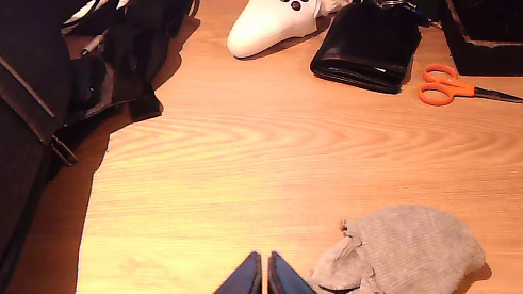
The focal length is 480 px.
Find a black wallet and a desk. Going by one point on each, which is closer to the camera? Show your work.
Black wallet: pixel (366, 45), depth ≈ 47.2 cm
Desk: pixel (227, 174), depth ≈ 41.9 cm
Depths: 41.9 < 47.2
Closer: desk
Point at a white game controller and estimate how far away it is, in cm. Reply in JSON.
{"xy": [277, 9], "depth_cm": 49.5}
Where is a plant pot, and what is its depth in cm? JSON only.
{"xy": [516, 26], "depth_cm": 44.9}
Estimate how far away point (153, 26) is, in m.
0.528
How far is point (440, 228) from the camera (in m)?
0.319
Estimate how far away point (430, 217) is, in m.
0.326
